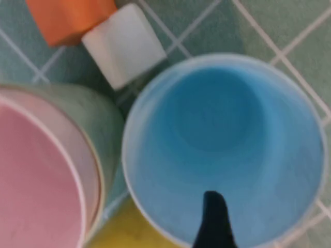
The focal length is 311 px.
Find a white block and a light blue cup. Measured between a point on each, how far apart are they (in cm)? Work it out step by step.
White block: pixel (125, 43), depth ≈ 16.8 cm
Light blue cup: pixel (222, 145), depth ≈ 19.7 cm
Offset across the image ≈ 8.1 cm
Depth offset = 19.7 − 16.8 = 2.9 cm
Distance = √(offset across the image² + depth offset²) = √(8.1² + 2.9²) = 8.6 cm
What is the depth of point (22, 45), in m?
0.204
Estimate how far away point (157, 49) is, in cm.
16.8
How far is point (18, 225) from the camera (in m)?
0.155
